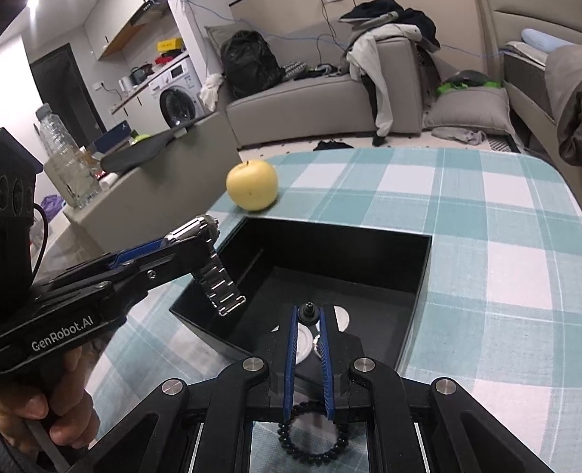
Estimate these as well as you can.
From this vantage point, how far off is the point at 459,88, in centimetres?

about 106.4 cm

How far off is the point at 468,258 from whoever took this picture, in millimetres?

about 218 mm

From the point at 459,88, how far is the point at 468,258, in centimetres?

about 140.0 cm

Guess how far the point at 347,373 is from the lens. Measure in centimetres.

about 7.5 cm

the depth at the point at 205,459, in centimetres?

about 4.1 cm

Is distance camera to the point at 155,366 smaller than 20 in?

yes

